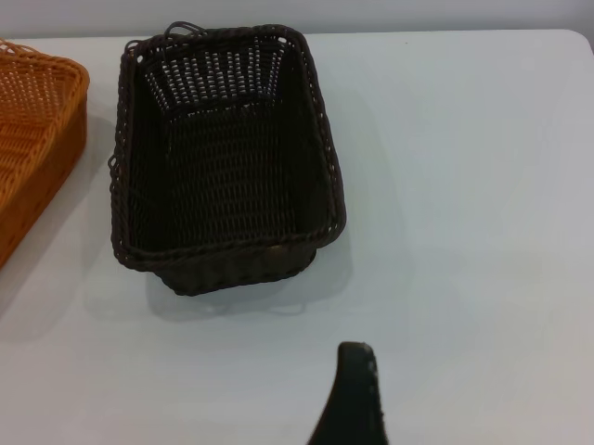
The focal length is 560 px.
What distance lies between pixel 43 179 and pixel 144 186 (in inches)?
4.75

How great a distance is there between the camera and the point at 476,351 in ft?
1.583

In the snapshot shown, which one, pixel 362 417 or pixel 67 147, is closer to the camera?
pixel 362 417

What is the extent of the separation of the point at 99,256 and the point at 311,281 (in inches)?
8.23

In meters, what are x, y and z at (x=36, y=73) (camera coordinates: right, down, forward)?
(-0.270, -0.163, 0.602)

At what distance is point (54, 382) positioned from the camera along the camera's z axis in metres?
0.490

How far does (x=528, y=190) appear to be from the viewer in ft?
1.870

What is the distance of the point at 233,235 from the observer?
54.9 centimetres

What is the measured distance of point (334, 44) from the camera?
27.82 inches

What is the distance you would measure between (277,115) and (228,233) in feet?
0.525

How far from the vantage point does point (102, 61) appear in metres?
0.714

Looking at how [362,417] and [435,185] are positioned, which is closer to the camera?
[362,417]

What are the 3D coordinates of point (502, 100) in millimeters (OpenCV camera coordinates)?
(236, -143, 639)

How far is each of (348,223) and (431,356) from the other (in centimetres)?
15.1

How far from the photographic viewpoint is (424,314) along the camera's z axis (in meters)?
0.503

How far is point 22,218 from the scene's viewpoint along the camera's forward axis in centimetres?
54.6

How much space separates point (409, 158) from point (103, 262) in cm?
33.1

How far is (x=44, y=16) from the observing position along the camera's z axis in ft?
2.421

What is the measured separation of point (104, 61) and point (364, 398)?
70.4 cm

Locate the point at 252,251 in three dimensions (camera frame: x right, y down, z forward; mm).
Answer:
(-30, 19, 438)
